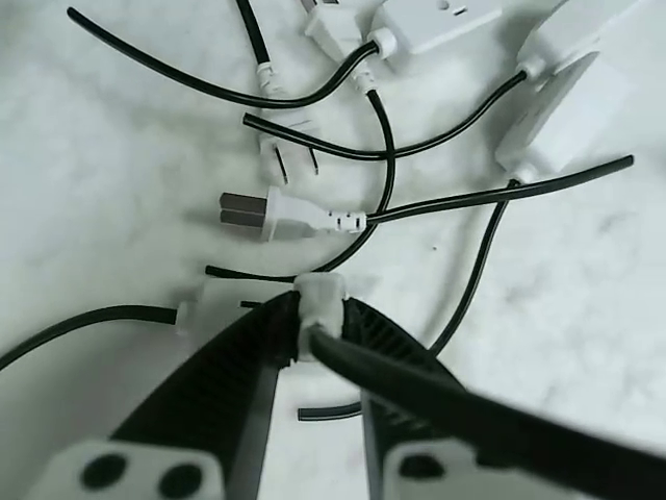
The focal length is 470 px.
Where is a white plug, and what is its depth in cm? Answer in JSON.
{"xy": [318, 297], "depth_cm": 13.2}
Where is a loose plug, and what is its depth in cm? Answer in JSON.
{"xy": [281, 216], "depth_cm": 16.6}
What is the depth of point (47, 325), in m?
0.164
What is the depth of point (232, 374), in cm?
10.1
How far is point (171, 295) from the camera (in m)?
0.172
